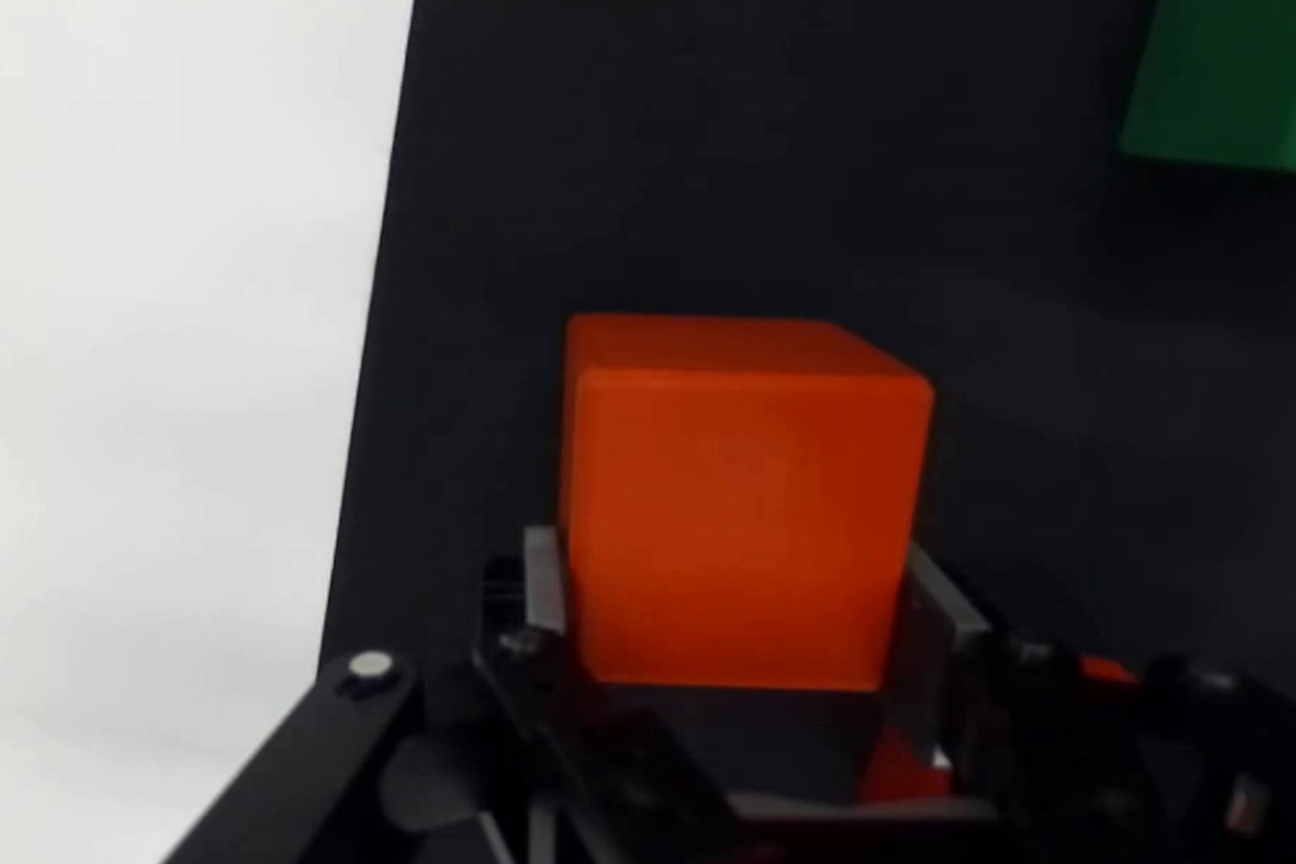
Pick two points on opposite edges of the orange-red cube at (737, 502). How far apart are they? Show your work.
Physical size ≈ 5.3 cm
Edge pixels: (563, 495), (914, 511)
Apparent size = sqrt((914 - 563)^2 + (511 - 495)^2) = 351 px
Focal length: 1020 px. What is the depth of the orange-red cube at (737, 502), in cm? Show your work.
Depth = focal length * physical size / apparent size = 1020 * 5.3 / 351 = 15.4 cm
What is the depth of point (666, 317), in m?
0.22
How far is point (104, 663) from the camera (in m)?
0.28
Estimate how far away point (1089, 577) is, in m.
0.25
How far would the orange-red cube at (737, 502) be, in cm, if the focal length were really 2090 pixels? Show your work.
Depth = focal length * physical size / apparent size = 2090 * 5.3 / 351 = 31.6 cm
